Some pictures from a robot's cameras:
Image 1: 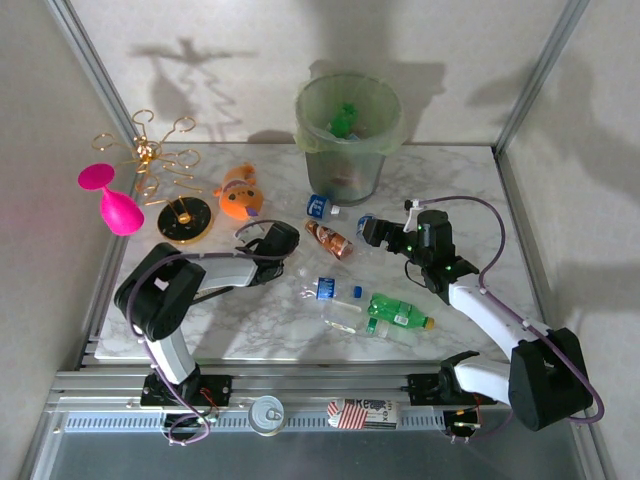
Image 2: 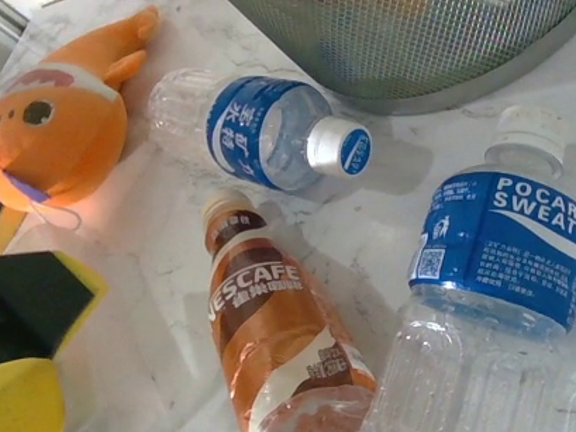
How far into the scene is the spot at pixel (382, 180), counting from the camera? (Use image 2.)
Roughly 309 mm.
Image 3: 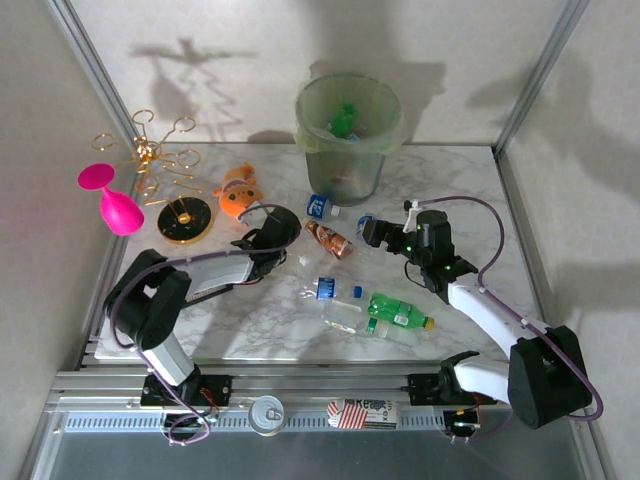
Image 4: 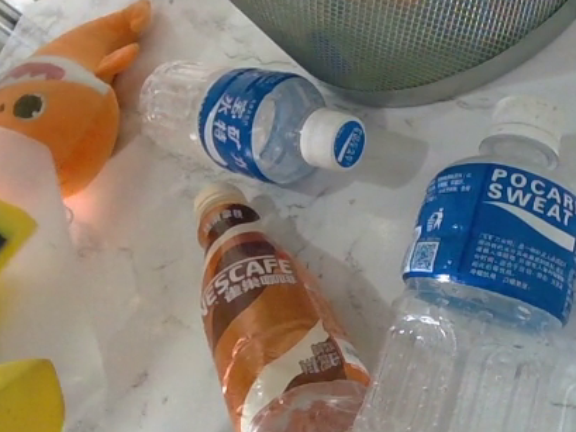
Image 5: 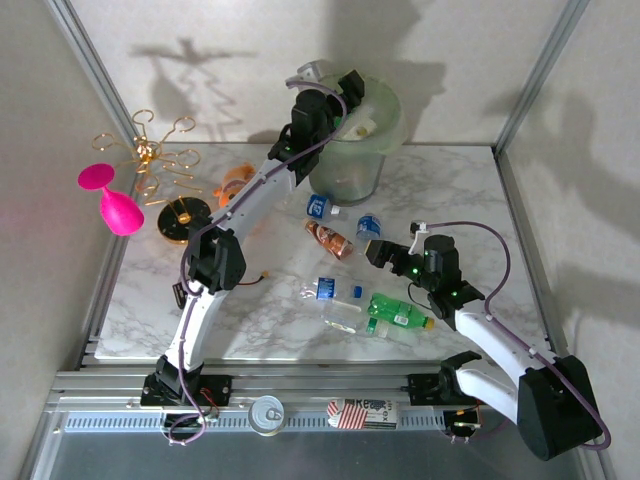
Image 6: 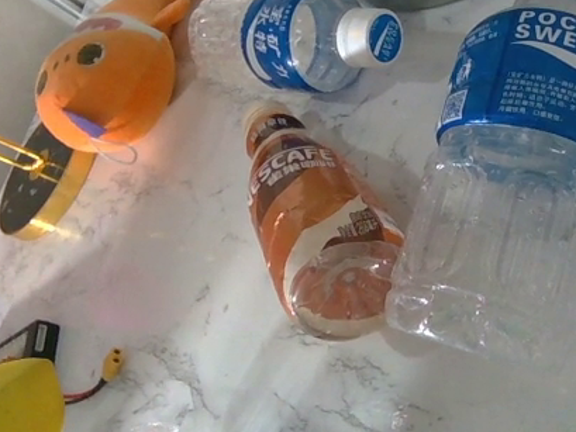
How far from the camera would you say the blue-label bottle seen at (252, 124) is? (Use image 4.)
Roughly 289 mm.
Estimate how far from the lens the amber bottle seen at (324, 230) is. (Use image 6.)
Roughly 214 mm from the viewpoint.
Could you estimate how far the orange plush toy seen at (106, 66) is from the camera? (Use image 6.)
Estimated at 419 mm.
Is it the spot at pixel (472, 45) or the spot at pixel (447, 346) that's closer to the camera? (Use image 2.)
Should be the spot at pixel (447, 346).
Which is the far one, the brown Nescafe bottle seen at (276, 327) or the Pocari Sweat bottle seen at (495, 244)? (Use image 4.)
I think the brown Nescafe bottle.
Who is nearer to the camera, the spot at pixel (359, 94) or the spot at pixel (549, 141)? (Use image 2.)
That's the spot at pixel (549, 141).
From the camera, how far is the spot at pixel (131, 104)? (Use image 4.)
487 mm from the camera.
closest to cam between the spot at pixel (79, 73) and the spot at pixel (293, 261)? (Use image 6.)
Closer: the spot at pixel (293, 261)
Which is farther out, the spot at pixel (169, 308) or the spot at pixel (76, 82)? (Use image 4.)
The spot at pixel (76, 82).
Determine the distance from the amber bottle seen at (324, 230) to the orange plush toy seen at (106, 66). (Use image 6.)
That's roughly 280 mm.
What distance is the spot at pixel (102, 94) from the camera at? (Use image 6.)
417 mm from the camera.
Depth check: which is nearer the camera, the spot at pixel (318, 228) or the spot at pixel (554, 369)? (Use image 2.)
That would be the spot at pixel (554, 369).
